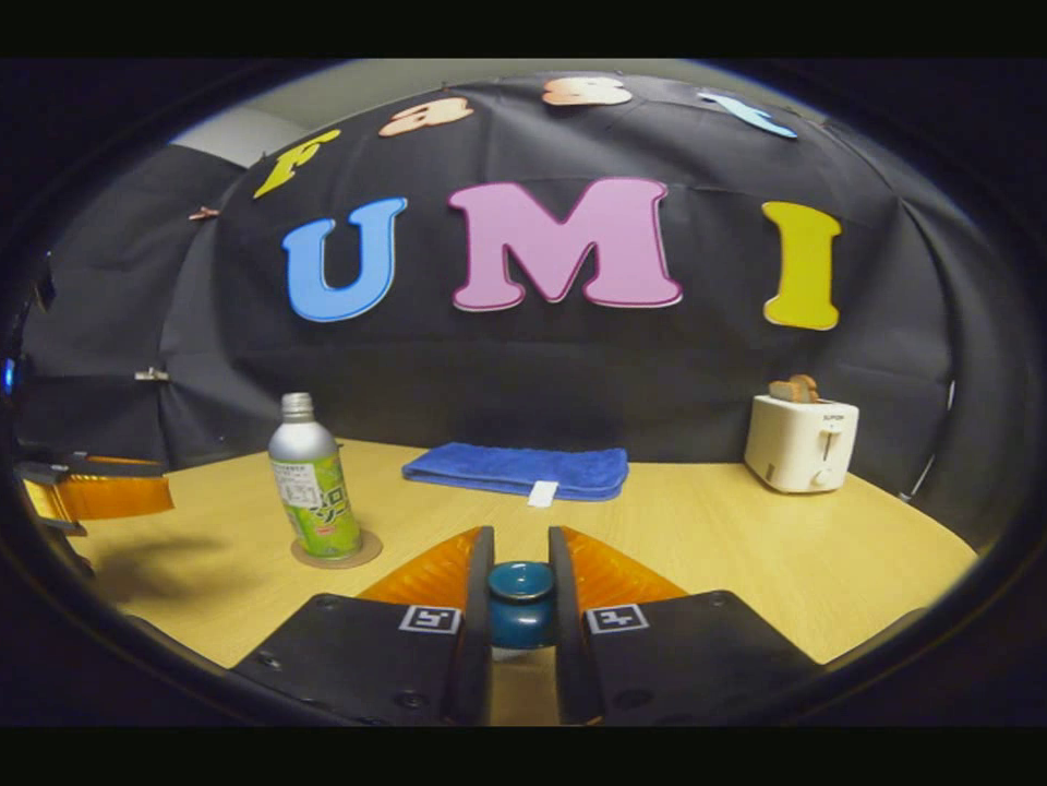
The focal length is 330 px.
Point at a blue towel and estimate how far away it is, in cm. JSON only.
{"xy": [461, 465], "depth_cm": 52.0}
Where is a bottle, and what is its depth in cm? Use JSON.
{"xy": [302, 449], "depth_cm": 21.8}
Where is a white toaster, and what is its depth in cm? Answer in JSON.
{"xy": [777, 445], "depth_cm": 36.9}
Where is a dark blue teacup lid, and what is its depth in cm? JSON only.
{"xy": [520, 580], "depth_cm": 10.0}
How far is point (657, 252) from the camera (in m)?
0.418
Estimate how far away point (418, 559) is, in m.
0.107
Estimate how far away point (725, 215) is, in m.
0.350
